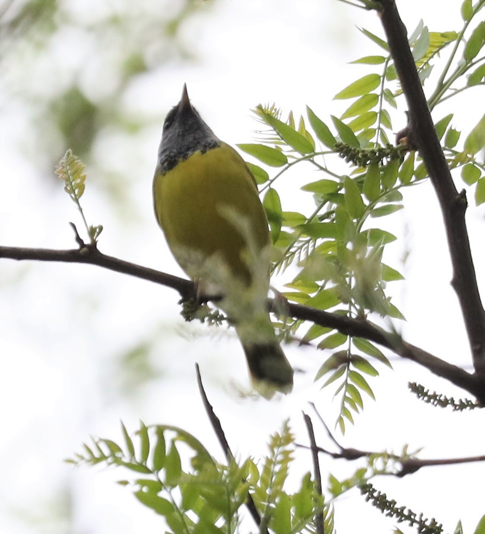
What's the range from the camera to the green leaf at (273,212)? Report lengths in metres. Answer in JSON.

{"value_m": 0.390}

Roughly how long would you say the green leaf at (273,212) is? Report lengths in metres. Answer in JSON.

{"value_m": 0.019}

